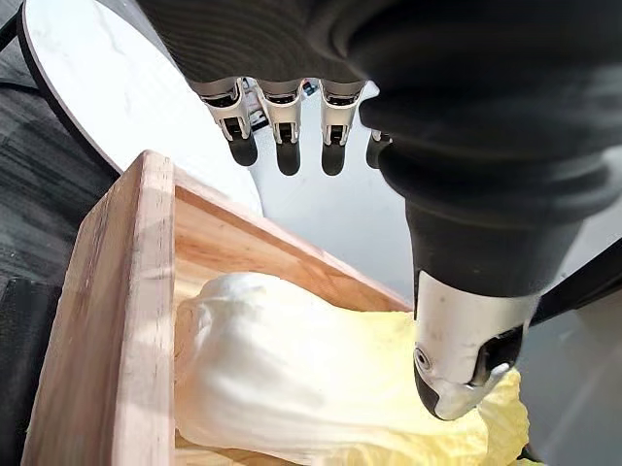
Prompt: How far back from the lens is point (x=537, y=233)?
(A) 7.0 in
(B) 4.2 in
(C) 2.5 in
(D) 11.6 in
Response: C

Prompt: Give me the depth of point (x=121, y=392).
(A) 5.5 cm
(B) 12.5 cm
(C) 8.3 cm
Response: C

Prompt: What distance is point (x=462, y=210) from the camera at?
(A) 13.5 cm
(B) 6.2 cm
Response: B

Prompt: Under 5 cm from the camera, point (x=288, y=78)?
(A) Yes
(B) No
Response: B

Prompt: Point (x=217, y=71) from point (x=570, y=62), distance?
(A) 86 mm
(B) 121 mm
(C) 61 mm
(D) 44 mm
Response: A

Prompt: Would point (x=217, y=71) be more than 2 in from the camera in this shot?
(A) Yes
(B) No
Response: A

